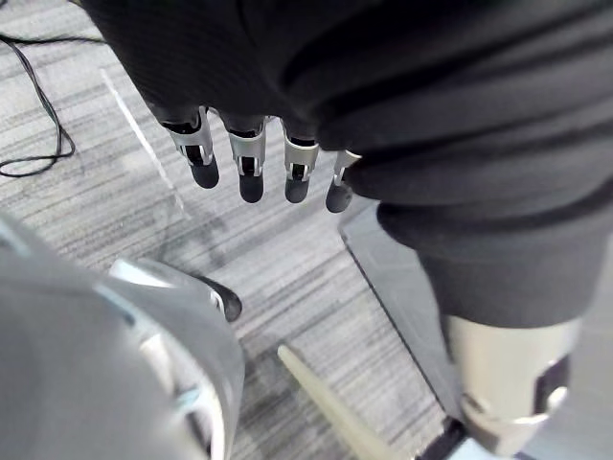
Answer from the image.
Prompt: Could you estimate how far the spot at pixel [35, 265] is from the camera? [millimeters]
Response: 136 mm or so.

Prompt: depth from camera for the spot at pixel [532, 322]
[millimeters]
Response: It's 74 mm away.

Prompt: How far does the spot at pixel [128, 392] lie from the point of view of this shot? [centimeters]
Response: That's 13.3 cm.

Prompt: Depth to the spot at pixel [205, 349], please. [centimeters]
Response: That's 21.1 cm.

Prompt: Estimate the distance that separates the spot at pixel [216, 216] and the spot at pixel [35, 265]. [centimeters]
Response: It comes to 45.0 cm.

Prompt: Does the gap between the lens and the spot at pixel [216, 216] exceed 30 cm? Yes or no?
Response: yes

